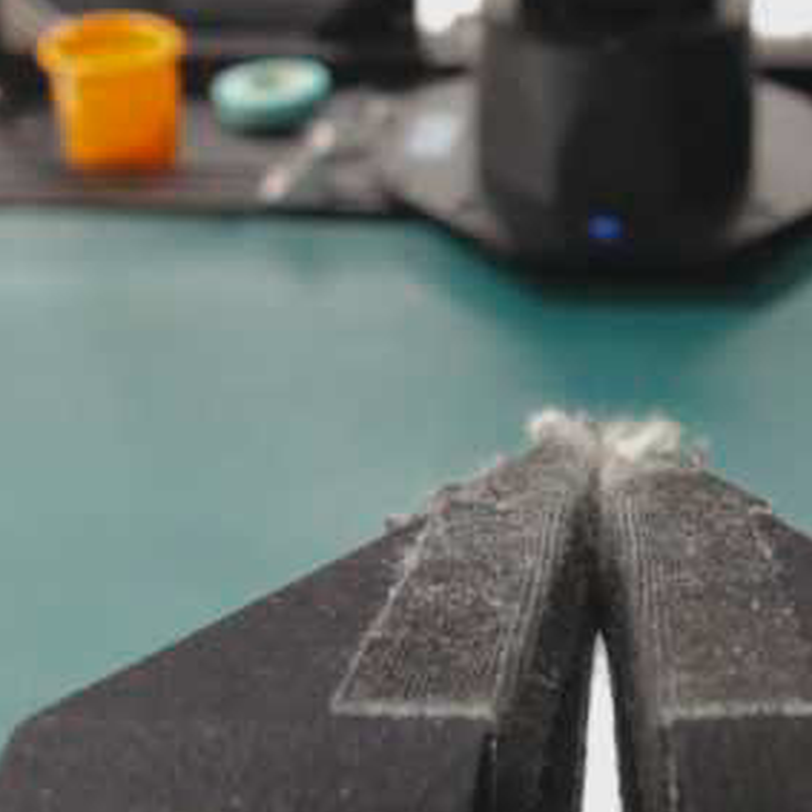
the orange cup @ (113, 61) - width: 5.6 cm.
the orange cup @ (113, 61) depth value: 84.7 cm.
